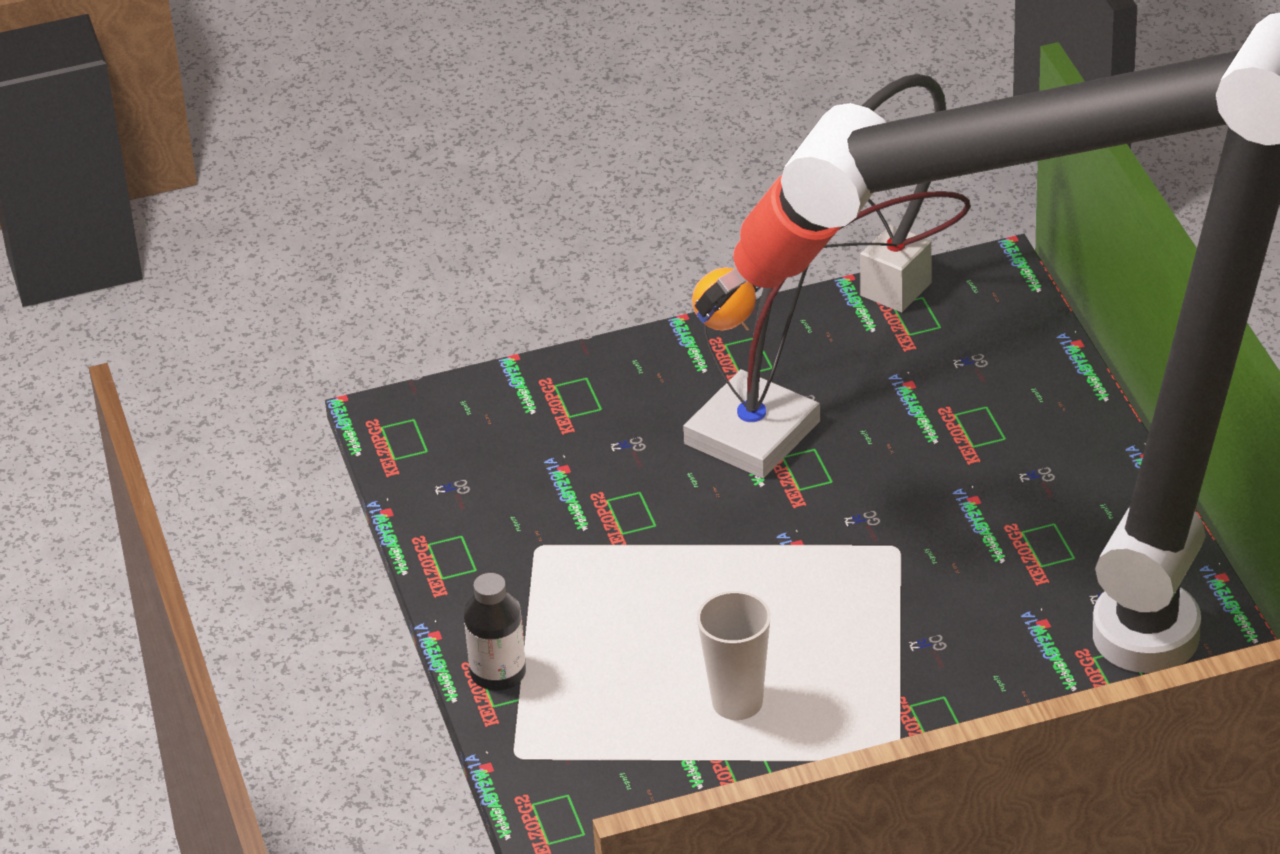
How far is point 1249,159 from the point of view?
131.49 inches

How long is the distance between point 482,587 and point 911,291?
0.697 m

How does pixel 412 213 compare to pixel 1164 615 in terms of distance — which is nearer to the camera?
pixel 1164 615

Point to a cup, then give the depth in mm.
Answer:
(735, 651), 3677 mm

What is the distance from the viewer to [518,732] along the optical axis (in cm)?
375.3

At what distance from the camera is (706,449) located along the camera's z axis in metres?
4.030

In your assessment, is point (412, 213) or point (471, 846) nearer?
point (471, 846)

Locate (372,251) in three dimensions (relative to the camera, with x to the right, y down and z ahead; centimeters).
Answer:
(-35.8, -23.5, 526.4)

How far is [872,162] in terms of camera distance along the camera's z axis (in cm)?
351.4

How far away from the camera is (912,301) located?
13.775ft

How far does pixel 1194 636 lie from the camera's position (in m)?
3.768

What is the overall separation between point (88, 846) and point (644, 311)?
1112 millimetres

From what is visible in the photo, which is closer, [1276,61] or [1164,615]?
[1276,61]

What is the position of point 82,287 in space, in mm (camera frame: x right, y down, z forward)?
(-740, -185, 5215)

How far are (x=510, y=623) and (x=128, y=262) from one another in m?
1.618

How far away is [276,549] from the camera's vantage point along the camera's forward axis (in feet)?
15.874

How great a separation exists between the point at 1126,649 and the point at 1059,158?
0.640 m

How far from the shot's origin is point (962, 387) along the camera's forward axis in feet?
13.435
